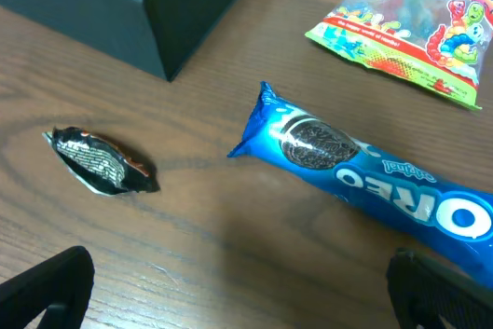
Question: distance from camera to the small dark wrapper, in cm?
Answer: 19.6

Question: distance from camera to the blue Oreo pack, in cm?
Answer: 17.2

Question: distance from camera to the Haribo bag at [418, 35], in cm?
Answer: 23.8

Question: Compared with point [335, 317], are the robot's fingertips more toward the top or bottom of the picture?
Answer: top

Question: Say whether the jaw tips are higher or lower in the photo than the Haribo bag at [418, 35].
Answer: lower

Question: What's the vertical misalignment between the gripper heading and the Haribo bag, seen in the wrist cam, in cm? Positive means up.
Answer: 6.2

